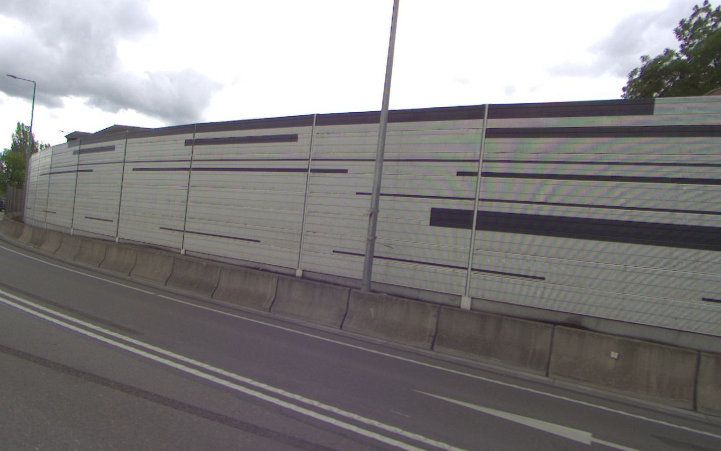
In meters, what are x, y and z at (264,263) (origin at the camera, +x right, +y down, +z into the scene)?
(-2.70, 1.04, 13.61)

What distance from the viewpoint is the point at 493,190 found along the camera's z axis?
34.9 feet

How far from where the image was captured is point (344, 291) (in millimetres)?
10616

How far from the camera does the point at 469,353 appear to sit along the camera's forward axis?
9.11 meters

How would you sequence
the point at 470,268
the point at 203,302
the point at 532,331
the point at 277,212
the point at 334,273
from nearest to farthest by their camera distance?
the point at 532,331
the point at 470,268
the point at 203,302
the point at 334,273
the point at 277,212

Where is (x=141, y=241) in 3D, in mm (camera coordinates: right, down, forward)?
(-7978, 541, 17212)

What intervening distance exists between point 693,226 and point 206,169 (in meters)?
12.5

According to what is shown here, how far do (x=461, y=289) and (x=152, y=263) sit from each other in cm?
916

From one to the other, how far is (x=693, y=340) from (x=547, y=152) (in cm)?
414

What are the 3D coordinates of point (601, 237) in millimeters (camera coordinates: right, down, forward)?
(4550, 227, 9751)

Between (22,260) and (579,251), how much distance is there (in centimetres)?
1572

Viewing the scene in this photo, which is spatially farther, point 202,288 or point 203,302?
point 202,288

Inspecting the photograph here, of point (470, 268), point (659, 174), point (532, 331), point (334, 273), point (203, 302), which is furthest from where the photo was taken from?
point (334, 273)

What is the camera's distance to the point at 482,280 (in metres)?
10.6

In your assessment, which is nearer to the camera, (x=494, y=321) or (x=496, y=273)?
(x=494, y=321)

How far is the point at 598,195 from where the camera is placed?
9816mm

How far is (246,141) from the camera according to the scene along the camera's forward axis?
47.2 ft

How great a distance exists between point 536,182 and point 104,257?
13714 millimetres

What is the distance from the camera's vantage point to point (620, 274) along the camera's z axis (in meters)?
9.58

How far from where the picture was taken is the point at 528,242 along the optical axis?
1030 centimetres

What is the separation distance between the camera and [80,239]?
17.4m

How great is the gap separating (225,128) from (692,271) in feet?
40.0

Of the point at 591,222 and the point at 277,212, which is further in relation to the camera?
the point at 277,212
